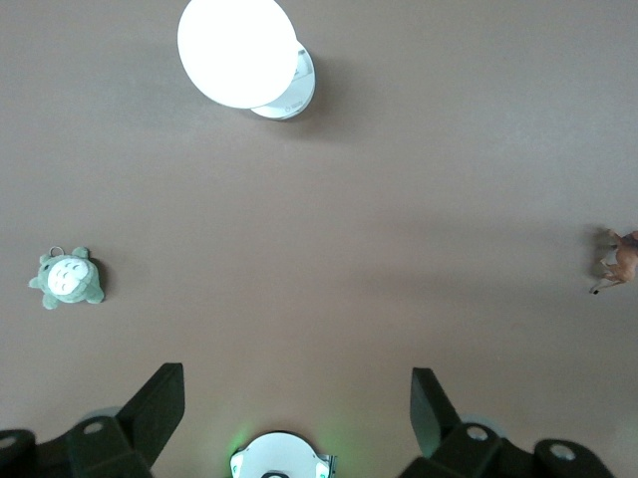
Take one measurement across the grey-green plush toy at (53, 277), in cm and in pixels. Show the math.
Physical size ≈ 11.3 cm
Opposite edges: (30, 281), (96, 272)
Apparent size = √((96 - 30)² + (281 - 272)²) = 67 px
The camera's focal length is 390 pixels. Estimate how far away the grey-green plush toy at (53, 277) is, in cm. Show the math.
Distance from the camera = focal length · physical size / apparent size = 390 · 11.3 / 67 = 65.8 cm
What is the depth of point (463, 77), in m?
0.585
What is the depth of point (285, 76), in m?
0.393
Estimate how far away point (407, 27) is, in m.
0.570
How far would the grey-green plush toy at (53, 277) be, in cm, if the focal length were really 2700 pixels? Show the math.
Distance from the camera = focal length · physical size / apparent size = 2700 · 11.3 / 67 = 455.4 cm
